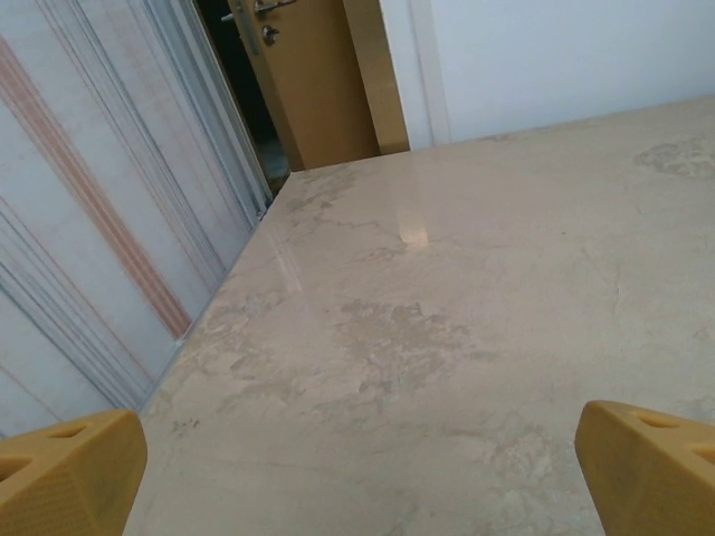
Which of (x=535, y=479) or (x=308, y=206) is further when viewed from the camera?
(x=308, y=206)

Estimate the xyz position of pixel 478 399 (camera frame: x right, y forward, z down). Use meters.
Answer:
(0.083, 0.287, 0.088)

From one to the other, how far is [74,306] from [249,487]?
0.766ft

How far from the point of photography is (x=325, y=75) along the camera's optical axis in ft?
3.351

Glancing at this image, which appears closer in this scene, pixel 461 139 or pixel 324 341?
pixel 324 341

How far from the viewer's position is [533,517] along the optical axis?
0.731 feet

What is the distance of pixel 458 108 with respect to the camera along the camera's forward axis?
2.072ft

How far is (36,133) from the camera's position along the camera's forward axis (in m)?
0.363

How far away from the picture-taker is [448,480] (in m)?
0.250

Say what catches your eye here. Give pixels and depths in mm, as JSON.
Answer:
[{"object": "wooden door", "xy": [312, 79], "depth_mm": 1037}]

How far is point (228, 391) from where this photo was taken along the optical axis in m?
0.354

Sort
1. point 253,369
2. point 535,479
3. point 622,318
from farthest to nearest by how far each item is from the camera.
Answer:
point 253,369 > point 622,318 > point 535,479

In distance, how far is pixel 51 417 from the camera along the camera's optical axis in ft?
1.160

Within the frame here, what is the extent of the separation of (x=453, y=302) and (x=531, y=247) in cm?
9.6

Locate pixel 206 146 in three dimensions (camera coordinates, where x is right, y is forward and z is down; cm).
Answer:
(-19.9, 58.7, -16.0)

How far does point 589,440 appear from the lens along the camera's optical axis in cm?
8.8

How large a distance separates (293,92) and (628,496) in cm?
112.4

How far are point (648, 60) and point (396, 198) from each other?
368mm
